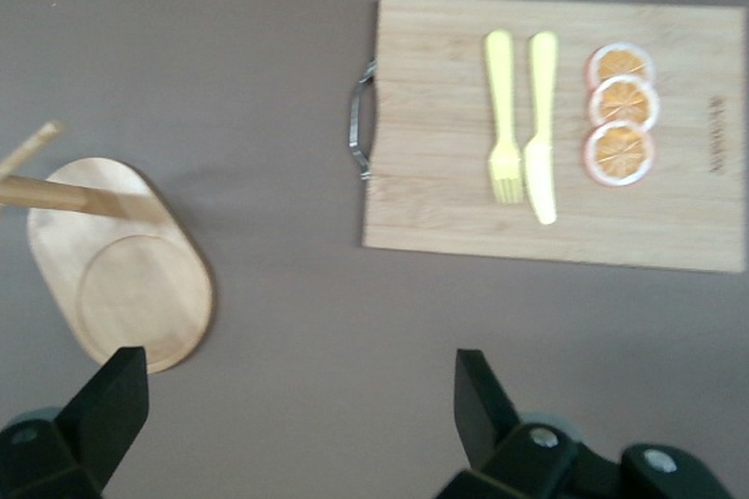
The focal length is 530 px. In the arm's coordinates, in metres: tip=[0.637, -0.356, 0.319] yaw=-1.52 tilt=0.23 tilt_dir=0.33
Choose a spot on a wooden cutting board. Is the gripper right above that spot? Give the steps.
Wooden cutting board: pixel (678, 219)
Going straight down, the gripper lands at: (347, 294)
Error right in the image: about 0.293 m
Error up in the image: about 0.062 m
Image right, in the arm's axes = (cos(yaw), sin(yaw)) = (cos(-1.52), sin(-1.52)) = (0.051, -0.999)
Image up, in the arm's axes = (-sin(yaw), cos(yaw)) = (0.999, 0.051)
Move = error right * image right + error up * image up = 0.293 * (0.051, -0.999) + 0.062 * (0.999, 0.051) = (0.077, -0.290) m
Target = tip + move = (0.637, -0.356) + (0.077, -0.290) = (0.714, -0.646) m
Length of the move = sqrt(0.077^2 + (-0.290)^2) = 0.300 m
Lined up (within 0.02 m)? 0.300 >= 0.02, so no
